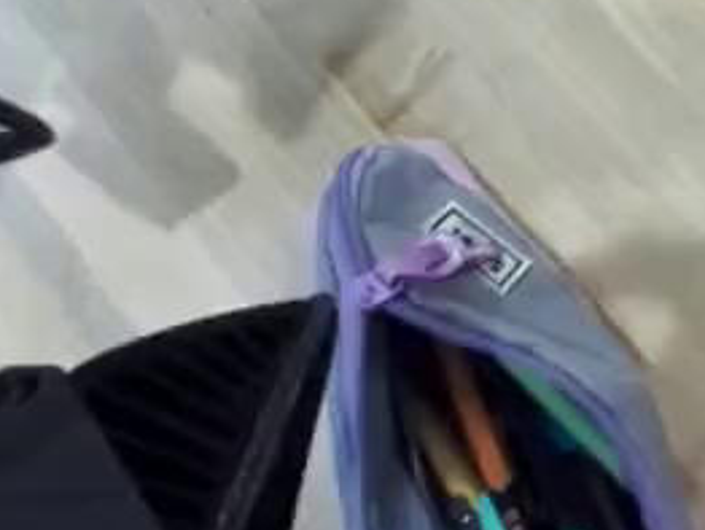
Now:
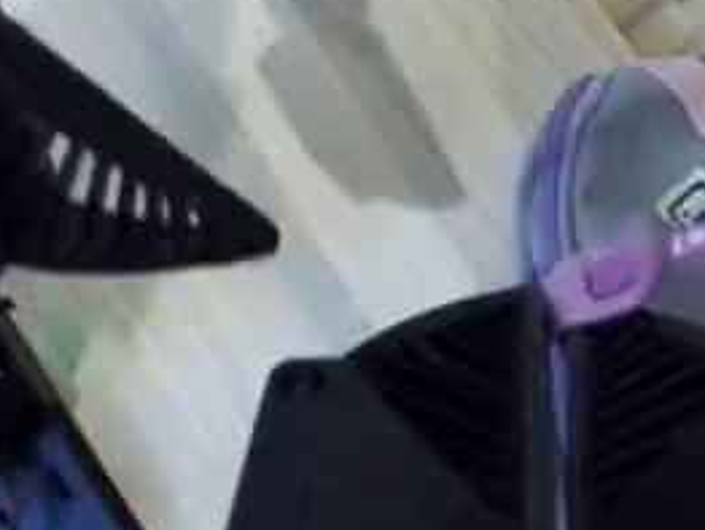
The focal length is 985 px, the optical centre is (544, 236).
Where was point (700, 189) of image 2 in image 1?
[453, 214]
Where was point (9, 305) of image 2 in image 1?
out of view
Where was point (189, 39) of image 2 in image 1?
out of view
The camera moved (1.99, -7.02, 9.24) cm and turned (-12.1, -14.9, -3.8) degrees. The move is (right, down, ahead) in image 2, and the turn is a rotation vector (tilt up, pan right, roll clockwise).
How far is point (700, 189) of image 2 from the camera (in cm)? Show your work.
In image 1: (453, 214)
Lens distortion: small
Corrected for the turn = (453, 214) rotated by (12.1, 14.9, 3.8) degrees = (722, 2)
Parallax in y = 2 - 189 = -187 px
Pixels from centre = 2 - 236 = -234 px
Depth = (focal length × move down - pixels from centre × move ahead) / parallax = (985 × (-7.02) - (-234) × 9.24) / (-187) = (-6914.7 - (-2162.16)) / (-187) = -4752.54 / (-187) = 25.4 cm
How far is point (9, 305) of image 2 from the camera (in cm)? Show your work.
In image 1: out of view, so can't triangulate
Estimated depth ≈ 42.5 cm
